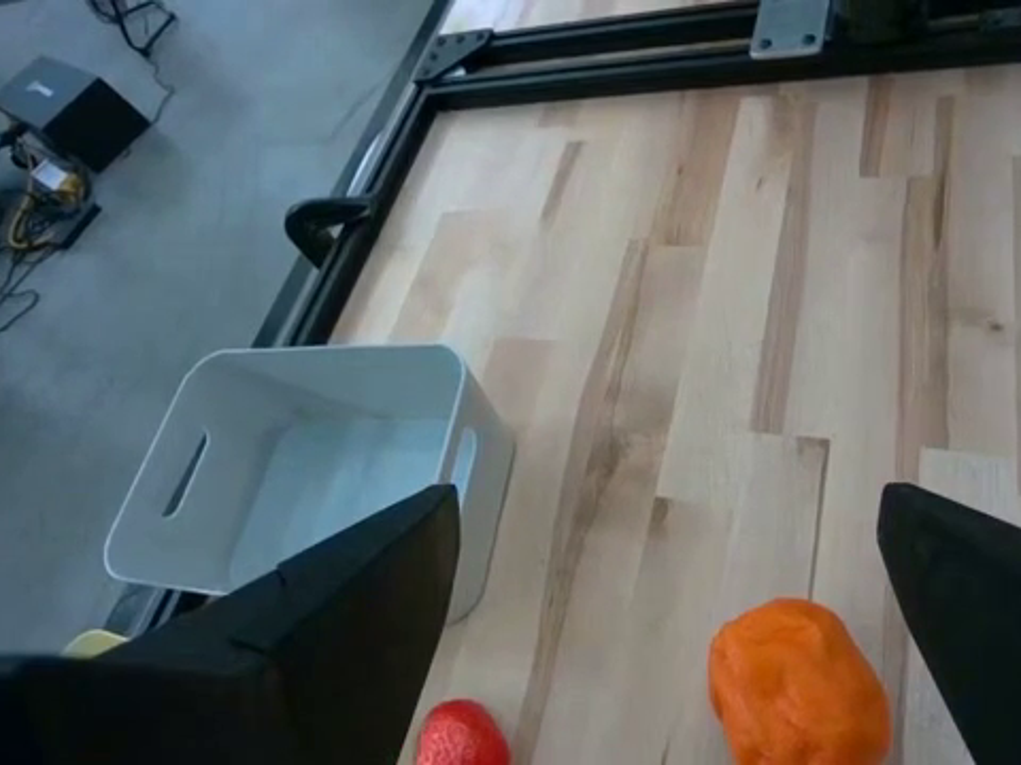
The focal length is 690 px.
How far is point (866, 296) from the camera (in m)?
0.395
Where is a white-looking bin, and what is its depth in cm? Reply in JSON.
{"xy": [309, 434], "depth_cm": 46.4}
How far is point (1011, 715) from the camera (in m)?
0.078
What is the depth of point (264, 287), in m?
2.008
